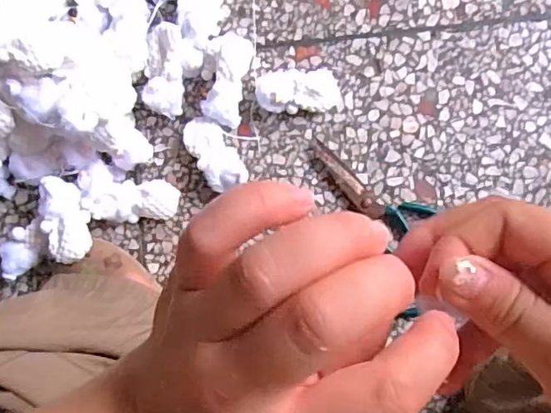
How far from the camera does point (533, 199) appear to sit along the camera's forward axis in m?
0.578

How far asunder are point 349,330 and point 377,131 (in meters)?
0.486

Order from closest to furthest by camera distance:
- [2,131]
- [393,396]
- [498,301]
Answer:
[393,396] < [498,301] < [2,131]

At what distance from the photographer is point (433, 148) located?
0.590 meters

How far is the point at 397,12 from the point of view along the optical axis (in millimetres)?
601

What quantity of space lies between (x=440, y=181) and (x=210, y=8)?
1.030 ft

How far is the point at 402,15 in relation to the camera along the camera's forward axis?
60.1 cm

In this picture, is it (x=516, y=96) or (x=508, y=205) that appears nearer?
(x=508, y=205)

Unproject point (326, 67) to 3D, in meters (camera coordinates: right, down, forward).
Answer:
(0.056, -0.153, 0.602)

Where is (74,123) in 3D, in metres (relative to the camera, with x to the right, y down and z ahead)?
(-0.186, -0.077, 0.507)

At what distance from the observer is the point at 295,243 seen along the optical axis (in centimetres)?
13.7

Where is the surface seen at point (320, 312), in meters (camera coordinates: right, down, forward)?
(0.011, 0.025, 0.131)

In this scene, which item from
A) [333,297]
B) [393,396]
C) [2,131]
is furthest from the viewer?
[2,131]

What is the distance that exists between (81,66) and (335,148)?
0.277 m

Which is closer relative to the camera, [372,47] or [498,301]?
[498,301]

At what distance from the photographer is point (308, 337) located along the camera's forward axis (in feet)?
0.432

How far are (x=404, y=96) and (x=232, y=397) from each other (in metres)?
0.500

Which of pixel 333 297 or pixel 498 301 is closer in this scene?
pixel 333 297

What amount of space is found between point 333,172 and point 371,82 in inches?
4.36

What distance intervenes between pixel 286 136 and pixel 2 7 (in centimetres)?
30.7

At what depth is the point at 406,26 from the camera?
23.63 inches

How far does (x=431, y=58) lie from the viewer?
0.596m

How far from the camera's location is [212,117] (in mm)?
579
